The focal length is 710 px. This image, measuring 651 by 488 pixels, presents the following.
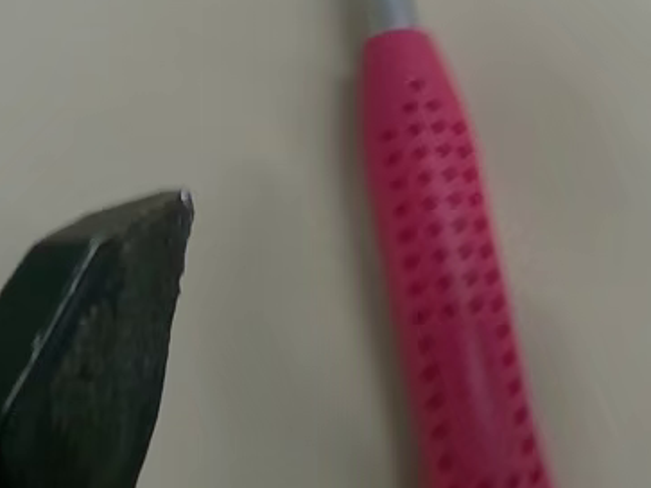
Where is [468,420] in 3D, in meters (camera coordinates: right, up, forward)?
(0.022, -0.026, 0.106)

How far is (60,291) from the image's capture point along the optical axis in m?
0.067

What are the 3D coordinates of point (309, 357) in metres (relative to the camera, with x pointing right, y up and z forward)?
(-0.002, -0.018, 0.118)

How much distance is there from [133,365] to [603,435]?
0.072 metres

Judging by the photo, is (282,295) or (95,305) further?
(282,295)

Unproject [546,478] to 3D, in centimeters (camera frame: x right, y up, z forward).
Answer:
(3.3, -3.5, 10.6)

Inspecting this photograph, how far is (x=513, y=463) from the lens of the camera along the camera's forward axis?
10.4cm

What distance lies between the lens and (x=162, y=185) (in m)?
0.126

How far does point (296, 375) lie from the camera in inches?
4.61

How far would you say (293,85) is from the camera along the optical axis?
13.0cm

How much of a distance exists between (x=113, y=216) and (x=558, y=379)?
7.2cm

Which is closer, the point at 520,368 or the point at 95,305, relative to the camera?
the point at 95,305

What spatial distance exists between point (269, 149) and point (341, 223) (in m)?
0.019

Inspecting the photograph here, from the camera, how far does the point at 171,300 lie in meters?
0.092

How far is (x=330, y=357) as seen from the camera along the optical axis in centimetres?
11.8

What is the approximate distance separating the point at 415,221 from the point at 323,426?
0.035 m

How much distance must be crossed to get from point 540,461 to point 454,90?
6.2 centimetres

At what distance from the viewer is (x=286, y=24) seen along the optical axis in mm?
133

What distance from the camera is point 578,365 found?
0.112m
